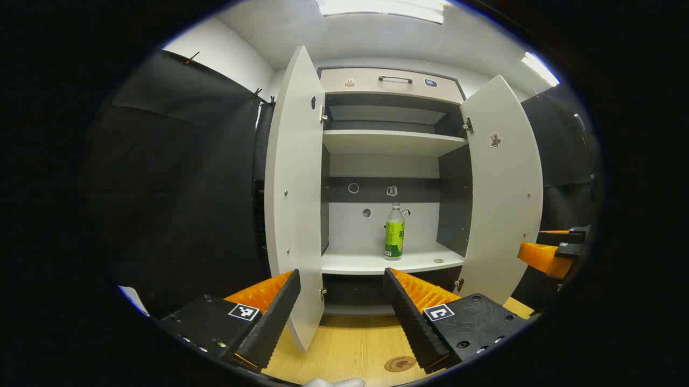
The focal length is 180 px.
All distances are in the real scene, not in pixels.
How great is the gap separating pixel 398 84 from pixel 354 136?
0.249 meters

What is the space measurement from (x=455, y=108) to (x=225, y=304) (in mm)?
718

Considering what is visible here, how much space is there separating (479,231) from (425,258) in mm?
218

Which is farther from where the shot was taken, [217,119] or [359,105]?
[217,119]

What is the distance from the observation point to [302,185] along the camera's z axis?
30.1cm

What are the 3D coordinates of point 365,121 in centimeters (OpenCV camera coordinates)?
(9.5, -36.8, 67.7)

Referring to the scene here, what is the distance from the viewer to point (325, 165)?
1.992 ft

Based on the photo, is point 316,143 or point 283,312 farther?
point 316,143

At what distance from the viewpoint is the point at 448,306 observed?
0.205 ft

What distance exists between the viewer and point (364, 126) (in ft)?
2.221

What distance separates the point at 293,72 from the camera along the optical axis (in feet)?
0.667

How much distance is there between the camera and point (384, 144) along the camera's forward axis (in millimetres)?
555

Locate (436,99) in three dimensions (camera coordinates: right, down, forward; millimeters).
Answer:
(293, -347, 402)

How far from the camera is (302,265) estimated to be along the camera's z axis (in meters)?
0.291

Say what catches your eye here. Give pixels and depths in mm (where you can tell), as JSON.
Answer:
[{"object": "bench", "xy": [350, 344]}, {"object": "green-labelled bottle", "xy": [394, 232], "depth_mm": 509}, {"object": "round coaster", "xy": [400, 364]}]

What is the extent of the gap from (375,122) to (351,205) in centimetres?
41.6

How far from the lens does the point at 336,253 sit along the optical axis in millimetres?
599

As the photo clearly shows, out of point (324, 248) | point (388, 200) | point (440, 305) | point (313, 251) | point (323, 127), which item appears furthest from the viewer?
point (388, 200)
